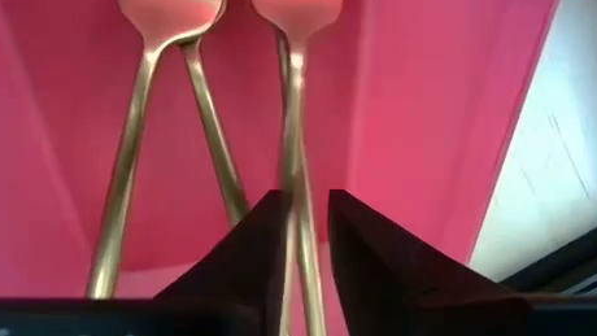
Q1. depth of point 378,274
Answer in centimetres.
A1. 7.4

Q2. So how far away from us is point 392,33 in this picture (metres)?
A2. 0.143

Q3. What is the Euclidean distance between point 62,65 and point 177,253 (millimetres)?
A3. 91

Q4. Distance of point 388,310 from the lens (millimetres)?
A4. 71

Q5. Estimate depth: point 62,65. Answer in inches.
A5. 5.0

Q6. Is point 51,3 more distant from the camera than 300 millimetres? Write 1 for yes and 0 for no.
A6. 0

